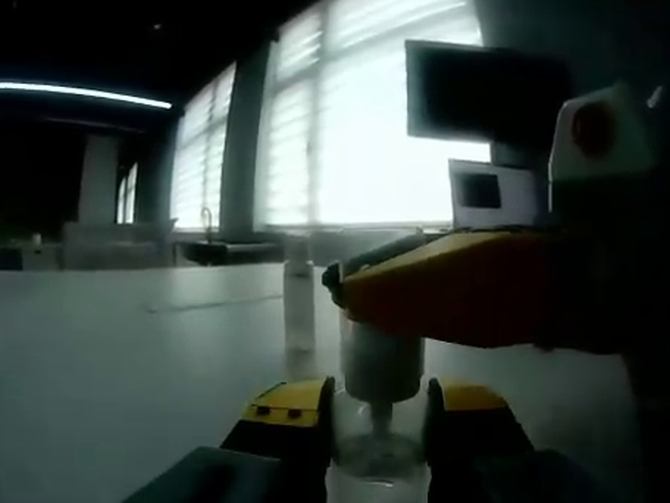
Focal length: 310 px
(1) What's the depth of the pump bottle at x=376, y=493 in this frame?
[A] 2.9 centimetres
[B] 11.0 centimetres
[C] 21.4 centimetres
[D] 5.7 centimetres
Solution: B
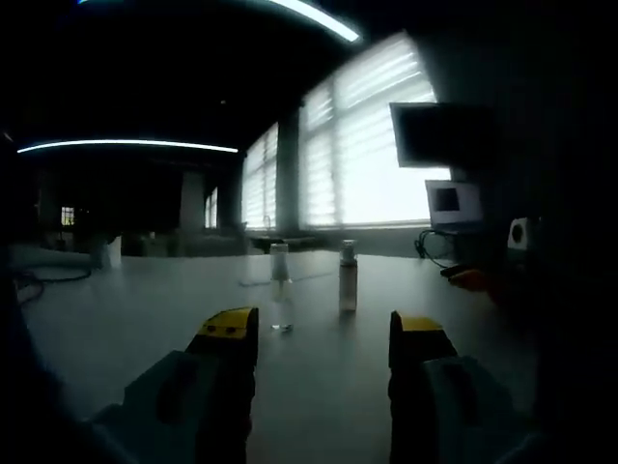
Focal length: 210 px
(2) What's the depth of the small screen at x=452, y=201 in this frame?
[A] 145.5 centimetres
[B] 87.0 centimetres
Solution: B
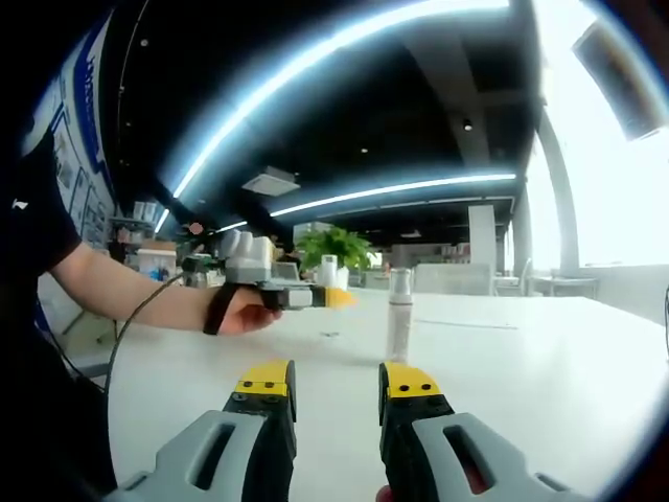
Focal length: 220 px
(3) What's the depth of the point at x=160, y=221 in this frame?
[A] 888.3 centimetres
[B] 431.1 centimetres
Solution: B
